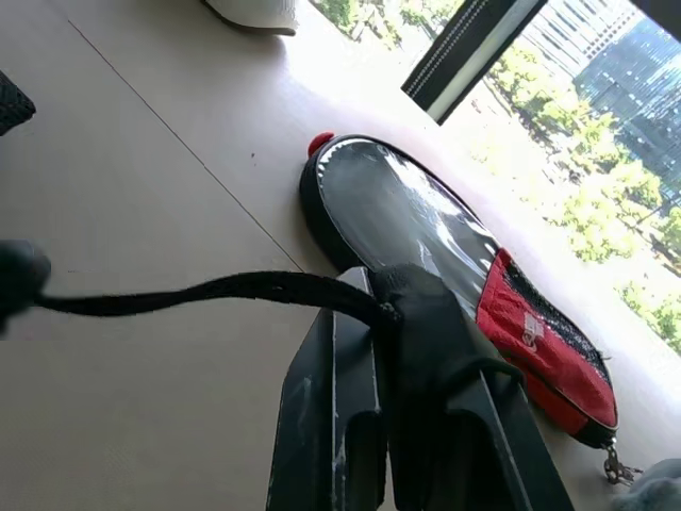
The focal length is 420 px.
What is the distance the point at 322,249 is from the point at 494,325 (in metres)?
0.132

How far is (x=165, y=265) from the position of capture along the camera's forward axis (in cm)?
19.4

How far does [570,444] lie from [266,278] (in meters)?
0.315

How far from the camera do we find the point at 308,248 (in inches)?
10.51

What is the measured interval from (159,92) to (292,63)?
0.207m

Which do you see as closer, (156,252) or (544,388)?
(156,252)

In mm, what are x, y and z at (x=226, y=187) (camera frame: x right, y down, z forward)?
(-68, -41, 257)

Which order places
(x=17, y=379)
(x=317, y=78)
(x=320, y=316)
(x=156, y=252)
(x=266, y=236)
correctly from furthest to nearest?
(x=317, y=78) > (x=266, y=236) > (x=156, y=252) > (x=17, y=379) > (x=320, y=316)

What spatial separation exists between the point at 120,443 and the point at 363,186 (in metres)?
0.233

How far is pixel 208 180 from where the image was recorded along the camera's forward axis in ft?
0.828

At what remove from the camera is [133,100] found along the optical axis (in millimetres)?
258

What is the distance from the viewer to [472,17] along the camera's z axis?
1.162 meters

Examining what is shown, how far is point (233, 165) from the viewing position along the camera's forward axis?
276mm

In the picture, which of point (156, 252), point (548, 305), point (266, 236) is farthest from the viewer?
point (548, 305)

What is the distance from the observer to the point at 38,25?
0.251m

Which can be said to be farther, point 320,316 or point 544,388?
point 544,388

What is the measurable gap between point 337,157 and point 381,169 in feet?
0.162

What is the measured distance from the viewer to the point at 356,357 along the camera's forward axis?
0.065 metres

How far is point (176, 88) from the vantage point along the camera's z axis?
0.293 m

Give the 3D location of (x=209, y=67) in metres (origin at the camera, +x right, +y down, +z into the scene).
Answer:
(-0.104, -0.154, 0.341)

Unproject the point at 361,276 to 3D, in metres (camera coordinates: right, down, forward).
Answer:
(0.005, 0.004, 0.085)

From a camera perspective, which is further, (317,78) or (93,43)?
(317,78)

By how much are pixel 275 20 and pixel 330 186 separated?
18.7 centimetres
